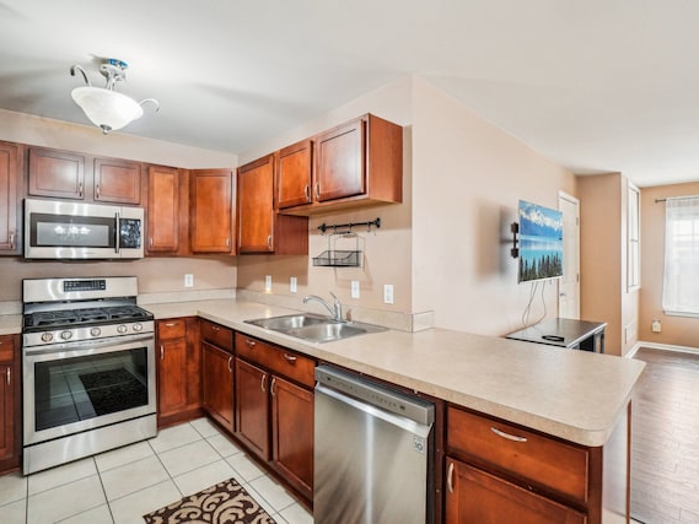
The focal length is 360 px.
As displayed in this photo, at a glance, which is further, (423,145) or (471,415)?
(423,145)

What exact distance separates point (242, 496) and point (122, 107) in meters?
2.29

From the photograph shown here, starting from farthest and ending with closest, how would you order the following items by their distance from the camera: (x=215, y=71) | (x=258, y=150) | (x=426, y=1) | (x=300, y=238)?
(x=258, y=150) > (x=300, y=238) > (x=215, y=71) > (x=426, y=1)

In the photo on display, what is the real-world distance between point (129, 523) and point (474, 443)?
183 cm

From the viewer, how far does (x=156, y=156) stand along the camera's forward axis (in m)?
3.43

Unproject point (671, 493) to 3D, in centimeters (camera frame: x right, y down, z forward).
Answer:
(189, 136, 220)

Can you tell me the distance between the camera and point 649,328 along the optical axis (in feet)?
18.8

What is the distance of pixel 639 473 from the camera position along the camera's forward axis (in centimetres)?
242

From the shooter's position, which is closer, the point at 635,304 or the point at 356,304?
the point at 356,304

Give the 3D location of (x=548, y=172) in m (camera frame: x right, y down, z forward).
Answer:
(2.19, -0.99, 4.09)

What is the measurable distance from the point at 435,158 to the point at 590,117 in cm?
151

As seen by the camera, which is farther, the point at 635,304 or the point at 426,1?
the point at 635,304

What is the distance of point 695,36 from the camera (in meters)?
1.89

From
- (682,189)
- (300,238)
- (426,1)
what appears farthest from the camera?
(682,189)

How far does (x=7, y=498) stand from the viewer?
202cm

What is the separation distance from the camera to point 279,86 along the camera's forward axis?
2.37 meters

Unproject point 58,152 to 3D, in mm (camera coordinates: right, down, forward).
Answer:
(-2182, -818, 2658)

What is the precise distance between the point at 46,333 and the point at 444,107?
2972 millimetres

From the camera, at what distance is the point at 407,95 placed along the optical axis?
225cm

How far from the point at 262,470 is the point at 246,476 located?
0.35 ft

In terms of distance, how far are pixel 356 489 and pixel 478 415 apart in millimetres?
697

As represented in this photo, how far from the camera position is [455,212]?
260 cm

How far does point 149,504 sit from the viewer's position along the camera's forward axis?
199 centimetres
